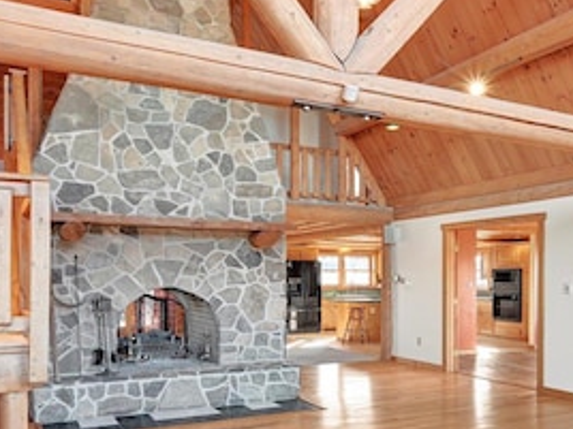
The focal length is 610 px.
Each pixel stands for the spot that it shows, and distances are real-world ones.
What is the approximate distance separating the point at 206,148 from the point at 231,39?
43.8 inches

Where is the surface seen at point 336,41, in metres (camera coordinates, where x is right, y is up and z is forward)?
(0.28, 0.89, 3.31)

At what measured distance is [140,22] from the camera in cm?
594

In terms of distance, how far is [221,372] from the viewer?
5.74 meters

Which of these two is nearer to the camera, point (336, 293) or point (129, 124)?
point (129, 124)

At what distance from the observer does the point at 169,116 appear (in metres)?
5.99

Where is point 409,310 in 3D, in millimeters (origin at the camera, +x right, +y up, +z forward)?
(1778, -1396, 8565)

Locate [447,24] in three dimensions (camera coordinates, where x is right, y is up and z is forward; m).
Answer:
(1.67, 1.91, 6.39)

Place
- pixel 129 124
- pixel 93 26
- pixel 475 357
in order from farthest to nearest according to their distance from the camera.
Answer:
pixel 475 357 → pixel 129 124 → pixel 93 26

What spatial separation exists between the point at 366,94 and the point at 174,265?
315 centimetres

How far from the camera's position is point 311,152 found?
856cm

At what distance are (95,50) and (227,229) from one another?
3.13 metres

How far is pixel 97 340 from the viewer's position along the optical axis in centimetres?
552

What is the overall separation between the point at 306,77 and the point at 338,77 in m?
0.18

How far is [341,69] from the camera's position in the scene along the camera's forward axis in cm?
329

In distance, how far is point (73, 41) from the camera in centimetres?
277

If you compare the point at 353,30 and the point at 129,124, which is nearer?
the point at 353,30

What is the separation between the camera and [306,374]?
24.8 feet

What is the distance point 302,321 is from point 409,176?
5.21 meters

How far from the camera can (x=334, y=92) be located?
3.25 meters

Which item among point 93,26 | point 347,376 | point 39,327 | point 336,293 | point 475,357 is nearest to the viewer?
point 93,26

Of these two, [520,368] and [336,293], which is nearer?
[520,368]

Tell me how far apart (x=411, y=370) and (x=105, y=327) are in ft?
13.6
